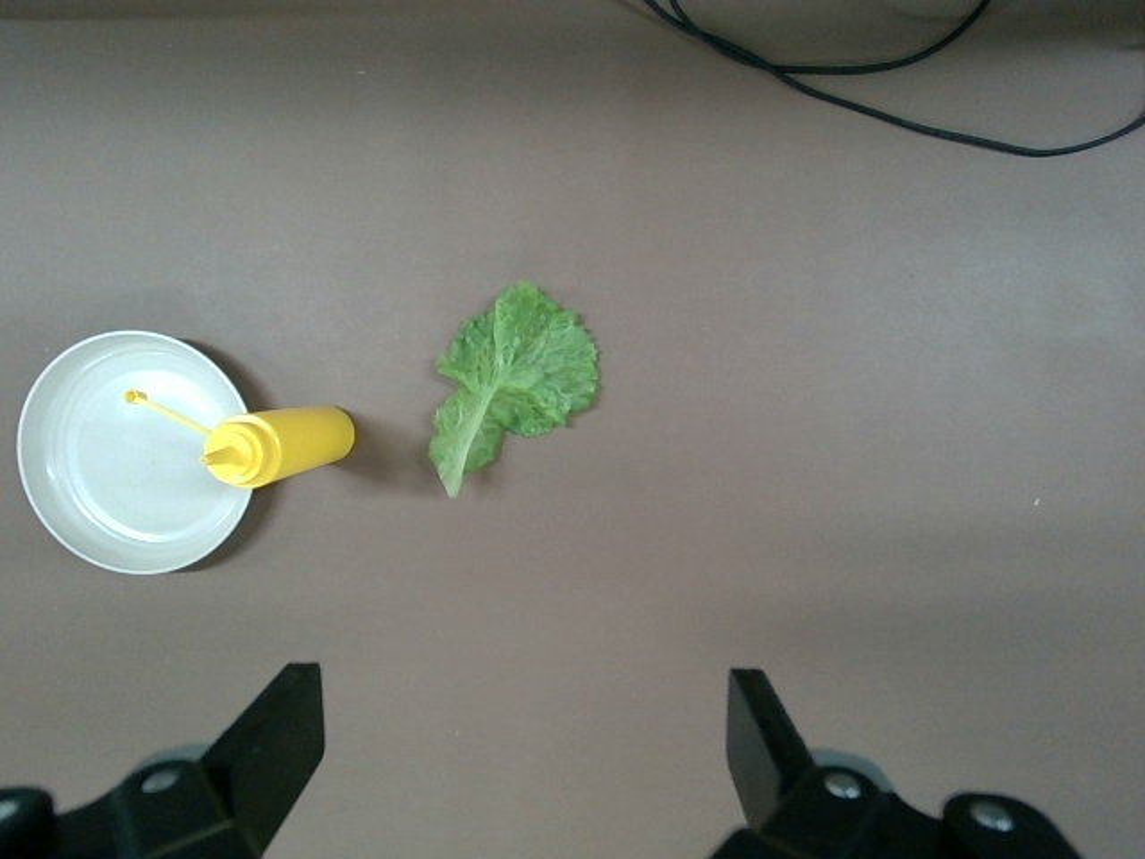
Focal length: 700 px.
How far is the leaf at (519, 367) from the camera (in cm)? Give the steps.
Physical size ≈ 14.3 cm
Opposite edges: (433, 424), (582, 326)
Size in the image = √((582 - 433)² + (424 - 326)²) = 178 px
Depth = focal length · physical size / size in the image = 700 · 14.3 / 178 = 56.2 cm
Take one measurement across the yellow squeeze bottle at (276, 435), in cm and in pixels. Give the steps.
Physical size ≈ 4.5 cm
Opposite edges: (272, 411), (283, 476)
Size in the image = √((283 - 272)² + (476 - 411)²) = 66 px
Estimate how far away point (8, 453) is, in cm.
58.7
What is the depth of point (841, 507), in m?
0.561
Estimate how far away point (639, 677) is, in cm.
57.7
